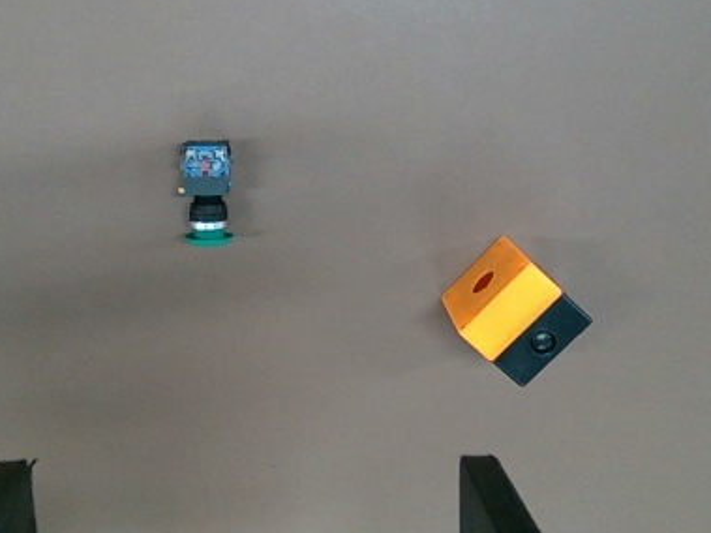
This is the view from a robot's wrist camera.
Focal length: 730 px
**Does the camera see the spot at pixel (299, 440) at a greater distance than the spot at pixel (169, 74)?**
Yes

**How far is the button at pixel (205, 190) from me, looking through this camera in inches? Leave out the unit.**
20.9

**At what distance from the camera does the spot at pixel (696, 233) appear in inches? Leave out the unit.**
23.5

